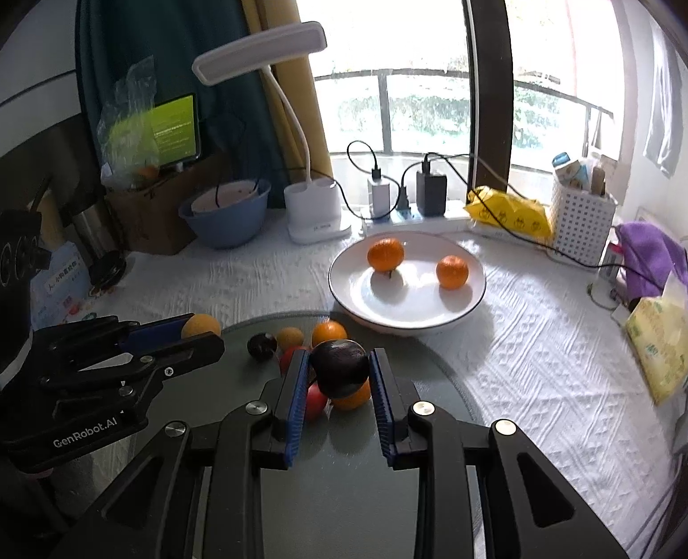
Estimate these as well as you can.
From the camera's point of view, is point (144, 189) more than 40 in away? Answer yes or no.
no
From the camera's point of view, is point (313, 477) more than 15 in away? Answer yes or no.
no
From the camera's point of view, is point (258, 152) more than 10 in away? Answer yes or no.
yes
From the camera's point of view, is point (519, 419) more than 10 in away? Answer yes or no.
no
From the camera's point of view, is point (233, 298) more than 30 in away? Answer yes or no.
no
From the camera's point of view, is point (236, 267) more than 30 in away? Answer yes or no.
no
